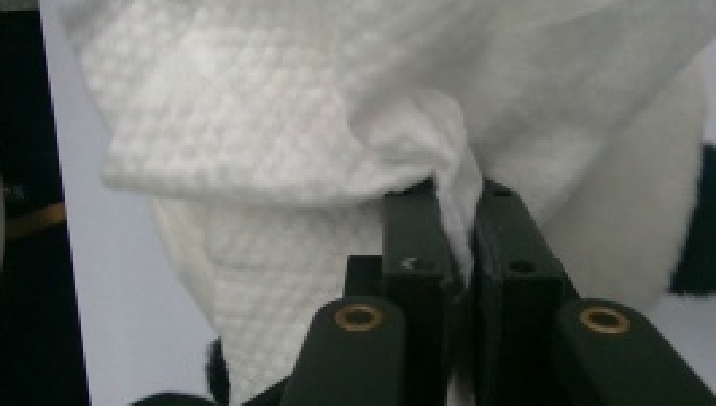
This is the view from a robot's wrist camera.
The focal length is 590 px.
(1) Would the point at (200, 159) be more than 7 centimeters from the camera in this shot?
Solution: yes
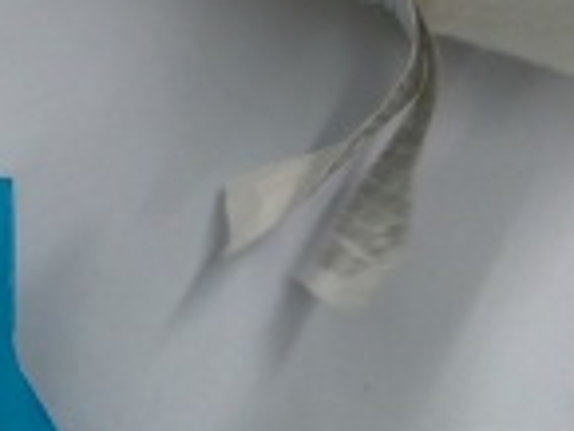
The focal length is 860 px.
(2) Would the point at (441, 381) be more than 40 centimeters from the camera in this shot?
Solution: no
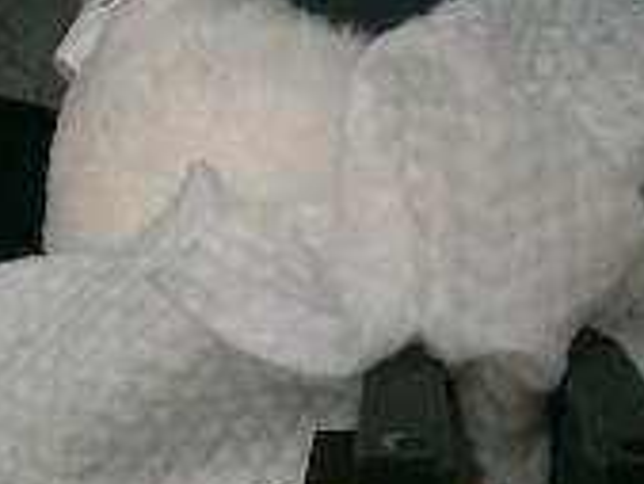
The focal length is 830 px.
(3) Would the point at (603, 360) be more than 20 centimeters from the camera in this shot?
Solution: no
